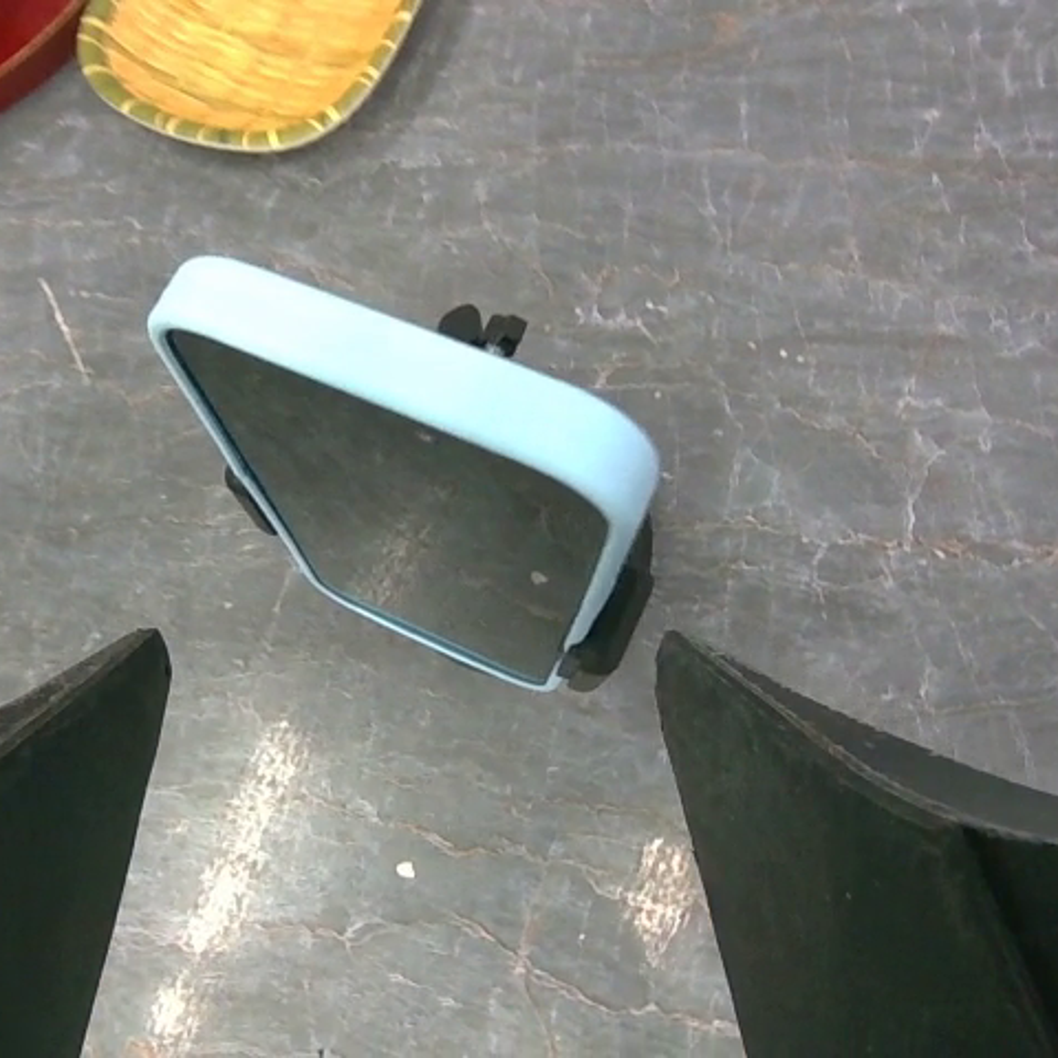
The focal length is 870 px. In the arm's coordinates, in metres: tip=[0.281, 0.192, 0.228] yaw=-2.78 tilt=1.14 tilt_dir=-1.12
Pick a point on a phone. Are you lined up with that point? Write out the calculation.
Phone: at (406, 497)
Spot straight below the gripper: (513, 719)
Gap right in the image ~ 0.003 m
Gap up in the image ~ 0.024 m
Image right, in the arm's axes = (cos(yaw), sin(yaw)) = (cos(-2.78), sin(-2.78)) = (-0.935, -0.354)
Image up, in the arm's axes = (-sin(yaw), cos(yaw)) = (0.354, -0.935)
Move = gap right * image right + gap up * image up = 0.003 * (-0.935, -0.354) + 0.024 * (0.354, -0.935) = (0.006, -0.024) m
New position = tip + move = (0.281, 0.192) + (0.006, -0.024) = (0.287, 0.168) m
Length of the move = sqrt(0.006**2 + (-0.024)**2) = 0.025 m
Lined up (within 0.02 m)? 0.025 >= 0.02, so no
